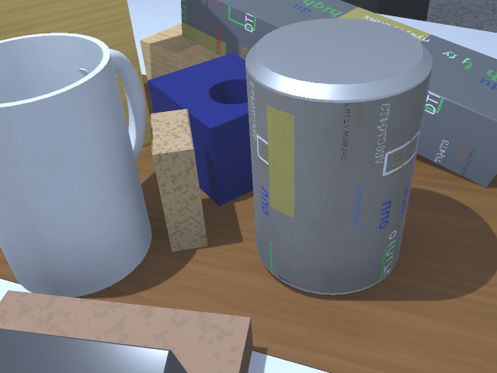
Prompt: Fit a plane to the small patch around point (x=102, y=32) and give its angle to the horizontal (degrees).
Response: 90

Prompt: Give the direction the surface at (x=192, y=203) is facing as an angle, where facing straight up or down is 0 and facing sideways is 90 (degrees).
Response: 90

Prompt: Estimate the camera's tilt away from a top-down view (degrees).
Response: 53

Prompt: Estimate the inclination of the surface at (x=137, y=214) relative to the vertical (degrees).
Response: 0

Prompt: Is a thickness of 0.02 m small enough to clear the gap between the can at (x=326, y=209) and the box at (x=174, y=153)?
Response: Yes.

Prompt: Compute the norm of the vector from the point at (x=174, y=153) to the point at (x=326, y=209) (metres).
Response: 0.08

